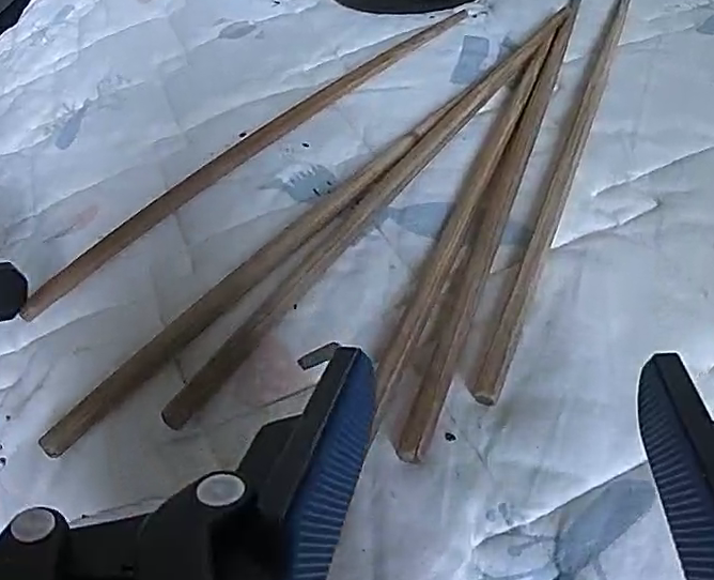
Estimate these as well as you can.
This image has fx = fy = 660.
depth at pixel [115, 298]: 23 centimeters.
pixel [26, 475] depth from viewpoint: 19 centimeters.
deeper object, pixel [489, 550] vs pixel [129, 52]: Pixel [129, 52].
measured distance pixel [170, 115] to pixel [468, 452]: 22 centimeters.
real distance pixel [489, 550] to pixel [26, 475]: 15 centimeters.
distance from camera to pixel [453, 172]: 23 centimeters.
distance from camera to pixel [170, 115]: 30 centimeters.
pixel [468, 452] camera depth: 17 centimeters.
